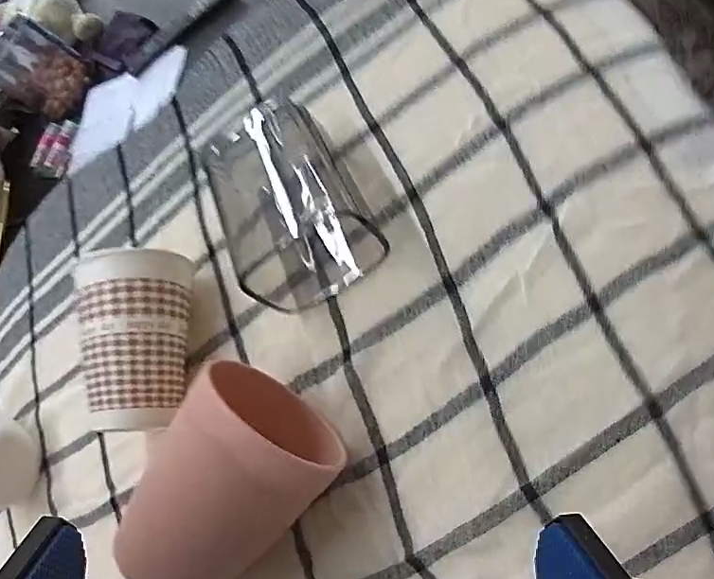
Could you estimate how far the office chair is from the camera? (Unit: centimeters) I can't spot any office chair.
Locate a patterned paper cup and estimate the distance from the camera (centimeters). (x=136, y=335), 28.1 cm
